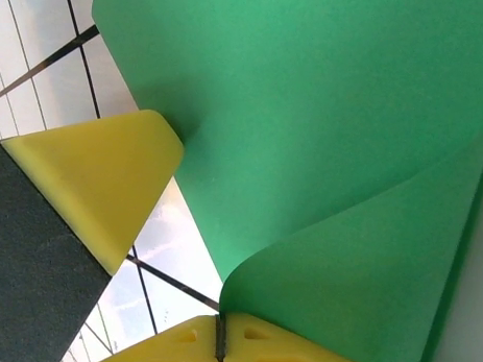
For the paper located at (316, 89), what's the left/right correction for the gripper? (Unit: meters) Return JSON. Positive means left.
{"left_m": -0.018}
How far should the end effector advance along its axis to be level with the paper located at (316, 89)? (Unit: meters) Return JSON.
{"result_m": 0.010}
